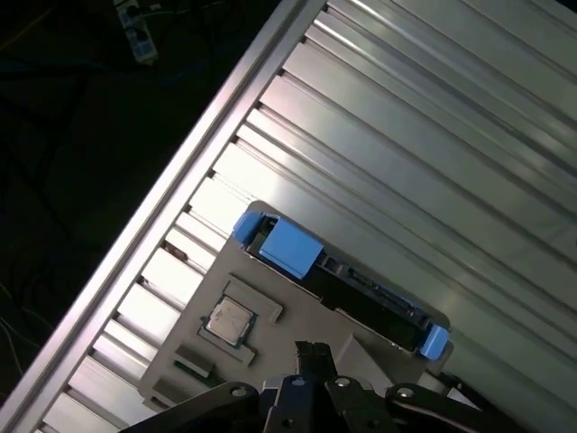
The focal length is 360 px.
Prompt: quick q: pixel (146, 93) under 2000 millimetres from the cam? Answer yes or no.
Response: Yes

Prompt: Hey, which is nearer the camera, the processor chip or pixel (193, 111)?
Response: The processor chip

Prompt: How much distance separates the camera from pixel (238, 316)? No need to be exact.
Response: ~317 millimetres

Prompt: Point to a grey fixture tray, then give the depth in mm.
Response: (302, 311), 325 millimetres

